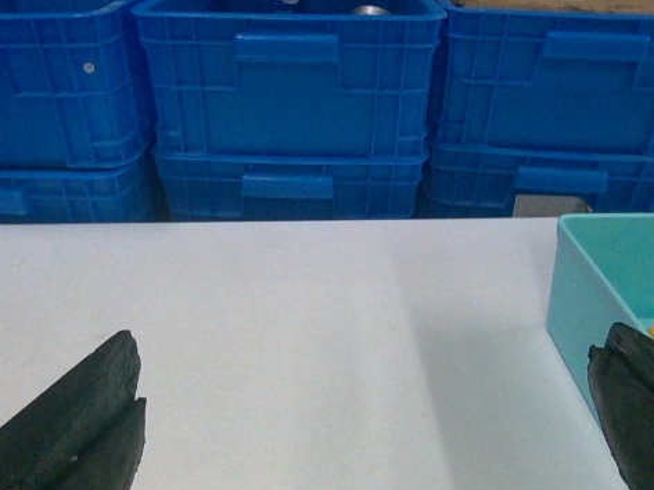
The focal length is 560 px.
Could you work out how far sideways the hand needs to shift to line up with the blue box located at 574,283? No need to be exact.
Right by 17 cm.
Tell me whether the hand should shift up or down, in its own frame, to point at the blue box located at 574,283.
Down.
